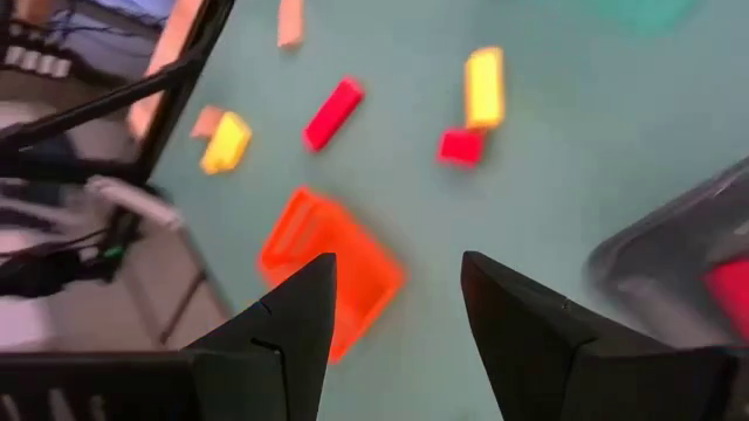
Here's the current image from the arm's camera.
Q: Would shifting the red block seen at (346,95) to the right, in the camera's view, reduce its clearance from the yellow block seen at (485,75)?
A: Yes.
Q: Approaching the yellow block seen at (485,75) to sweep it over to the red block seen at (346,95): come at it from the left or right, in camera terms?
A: Right.
